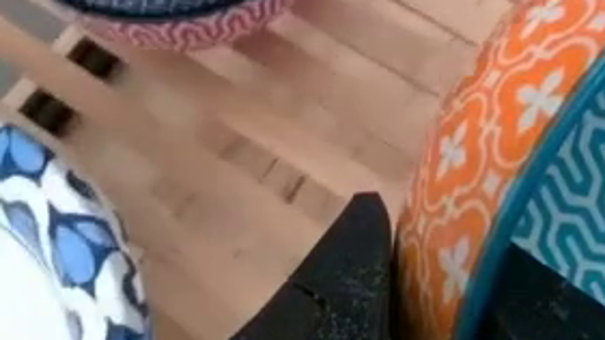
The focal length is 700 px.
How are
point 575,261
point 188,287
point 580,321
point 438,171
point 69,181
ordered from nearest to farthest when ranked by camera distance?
point 580,321, point 438,171, point 575,261, point 69,181, point 188,287

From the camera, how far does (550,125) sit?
2.80 inches

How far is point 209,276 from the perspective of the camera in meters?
0.25

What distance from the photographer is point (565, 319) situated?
0.07 metres

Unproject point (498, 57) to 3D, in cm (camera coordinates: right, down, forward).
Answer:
(2.5, -1.5, 8.8)

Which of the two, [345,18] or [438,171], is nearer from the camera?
[438,171]

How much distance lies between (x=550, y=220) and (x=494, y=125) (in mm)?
48

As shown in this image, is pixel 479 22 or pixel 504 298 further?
pixel 479 22

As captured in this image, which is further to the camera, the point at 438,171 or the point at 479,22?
the point at 479,22

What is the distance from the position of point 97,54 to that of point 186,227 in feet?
0.27

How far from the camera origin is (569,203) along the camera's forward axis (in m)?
0.12

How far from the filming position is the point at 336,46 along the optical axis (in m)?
0.27

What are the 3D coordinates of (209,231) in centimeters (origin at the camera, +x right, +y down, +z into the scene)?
(-3.3, 2.2, 25.5)

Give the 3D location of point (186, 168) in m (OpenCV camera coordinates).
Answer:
(-0.043, -0.001, 0.262)

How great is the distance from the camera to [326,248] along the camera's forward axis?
8.7 cm

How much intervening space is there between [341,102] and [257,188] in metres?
0.05

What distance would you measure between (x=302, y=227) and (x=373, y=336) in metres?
0.19

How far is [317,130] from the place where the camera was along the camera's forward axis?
26.4 centimetres

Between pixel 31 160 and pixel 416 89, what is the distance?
0.457 ft

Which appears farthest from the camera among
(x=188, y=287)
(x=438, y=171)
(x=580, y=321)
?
(x=188, y=287)

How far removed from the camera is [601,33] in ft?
0.24

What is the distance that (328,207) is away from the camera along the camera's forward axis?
0.26 metres
